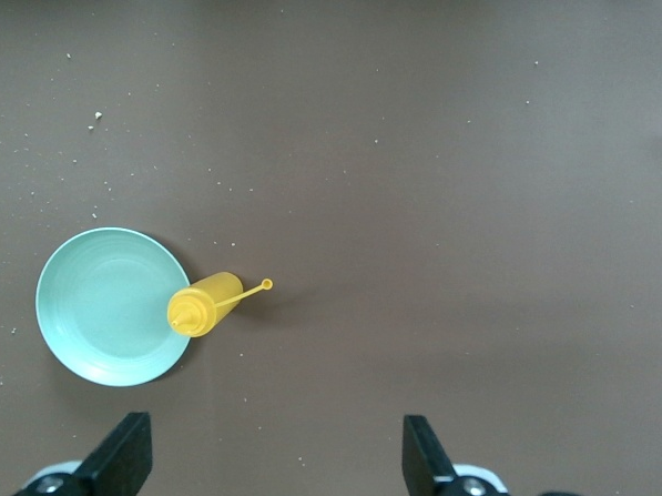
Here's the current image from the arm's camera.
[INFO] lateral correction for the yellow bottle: left
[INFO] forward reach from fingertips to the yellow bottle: 9.1 inches
